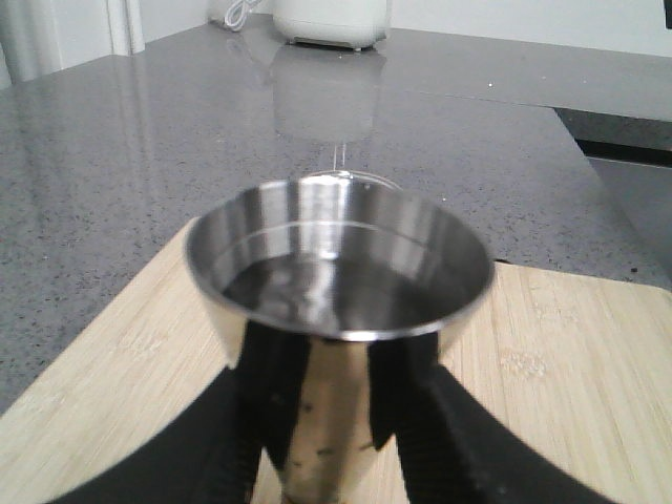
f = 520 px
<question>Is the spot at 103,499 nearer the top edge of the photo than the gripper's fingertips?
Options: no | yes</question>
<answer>no</answer>
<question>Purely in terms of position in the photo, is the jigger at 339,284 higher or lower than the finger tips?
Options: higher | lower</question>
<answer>higher</answer>
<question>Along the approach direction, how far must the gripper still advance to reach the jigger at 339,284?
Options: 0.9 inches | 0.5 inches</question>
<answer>0.5 inches</answer>
